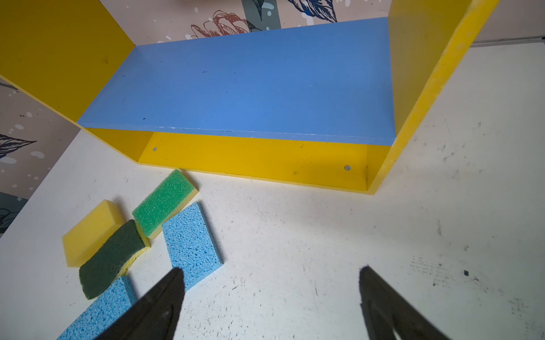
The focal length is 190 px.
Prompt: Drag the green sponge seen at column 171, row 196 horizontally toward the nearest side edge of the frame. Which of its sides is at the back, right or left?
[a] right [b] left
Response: [a]

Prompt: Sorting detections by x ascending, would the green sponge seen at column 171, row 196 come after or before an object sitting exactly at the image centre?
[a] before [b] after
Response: [a]

